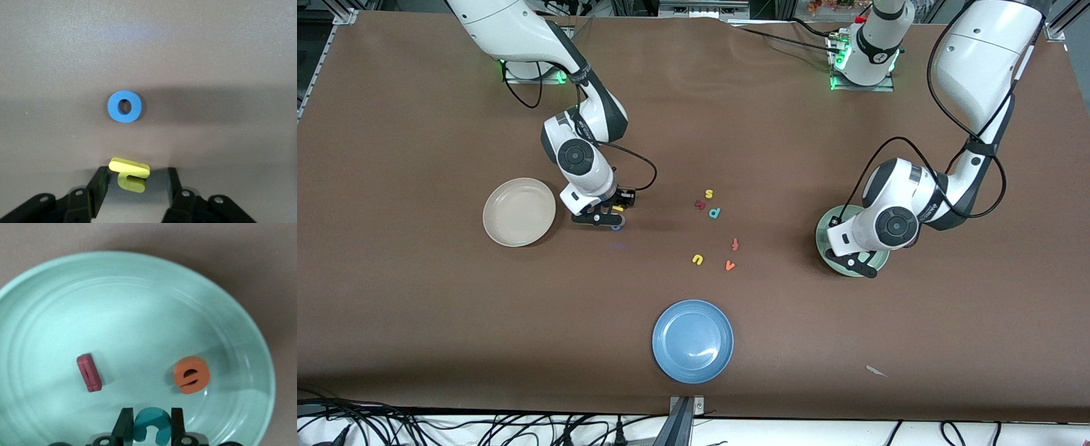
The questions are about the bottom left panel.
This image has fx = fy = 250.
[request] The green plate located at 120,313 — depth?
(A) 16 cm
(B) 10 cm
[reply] A
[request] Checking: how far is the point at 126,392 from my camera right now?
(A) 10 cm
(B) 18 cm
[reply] B
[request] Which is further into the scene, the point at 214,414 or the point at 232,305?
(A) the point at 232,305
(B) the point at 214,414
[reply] B
